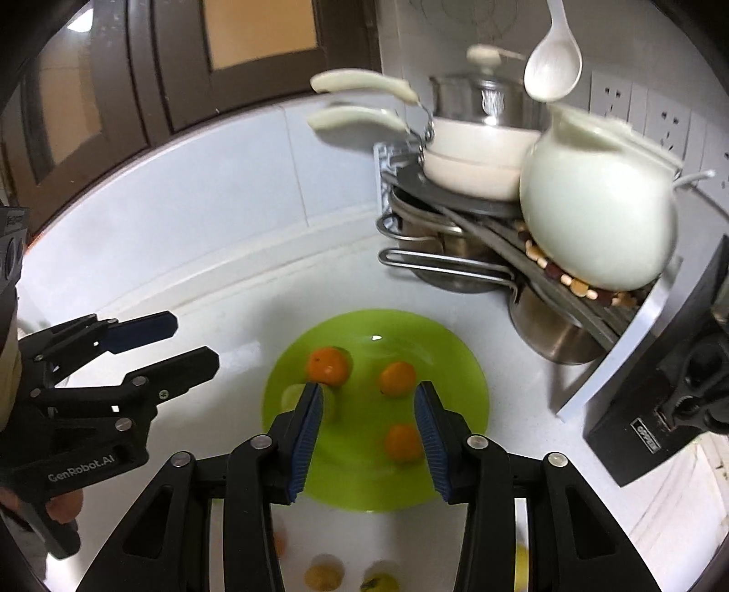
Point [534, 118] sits 21.5 cm from the camera.
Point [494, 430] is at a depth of 23.6 cm.
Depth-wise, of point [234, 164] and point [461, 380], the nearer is point [461, 380].
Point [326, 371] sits 26.1 cm from the camera.
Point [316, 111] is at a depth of 31.9 cm.
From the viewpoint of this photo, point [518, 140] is 22.4 cm away.
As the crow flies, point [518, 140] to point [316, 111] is 27.1 cm.
